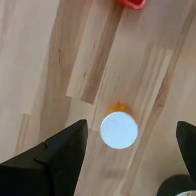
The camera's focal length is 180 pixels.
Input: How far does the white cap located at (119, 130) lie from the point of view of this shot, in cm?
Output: Close to 21.2 centimetres.
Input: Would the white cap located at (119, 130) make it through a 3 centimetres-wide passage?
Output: No
